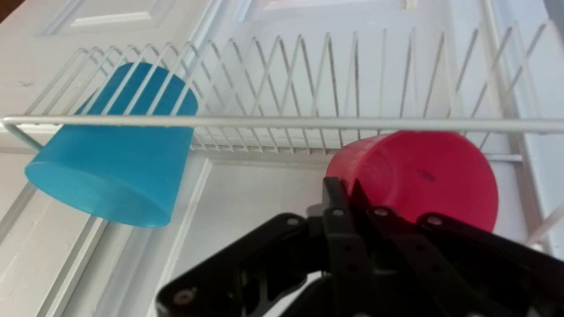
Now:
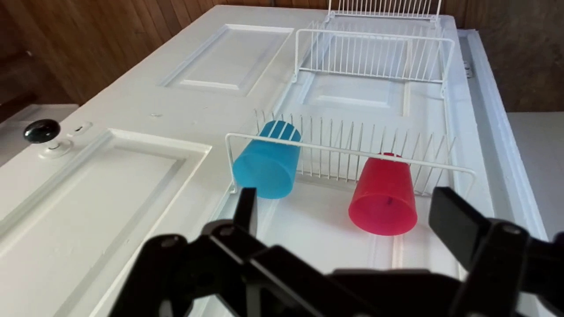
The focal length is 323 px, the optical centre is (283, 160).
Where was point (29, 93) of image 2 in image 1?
out of view
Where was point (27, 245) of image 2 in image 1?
out of view
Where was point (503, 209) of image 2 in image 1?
out of view
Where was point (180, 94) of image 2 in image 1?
[67, 43]
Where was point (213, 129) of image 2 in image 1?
hidden
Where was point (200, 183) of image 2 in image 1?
hidden
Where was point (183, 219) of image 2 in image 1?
[40, 267]
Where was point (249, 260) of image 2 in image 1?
on the gripper
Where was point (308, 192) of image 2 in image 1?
[247, 181]
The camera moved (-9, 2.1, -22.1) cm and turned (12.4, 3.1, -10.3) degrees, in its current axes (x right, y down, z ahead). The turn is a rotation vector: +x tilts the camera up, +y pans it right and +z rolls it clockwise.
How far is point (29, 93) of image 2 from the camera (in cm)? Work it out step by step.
Match in image 1: out of view, so can't triangulate
Depth ~ 179.6 cm
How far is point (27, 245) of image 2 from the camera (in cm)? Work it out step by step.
Match in image 1: out of view, so can't triangulate
Depth ~ 43.9 cm
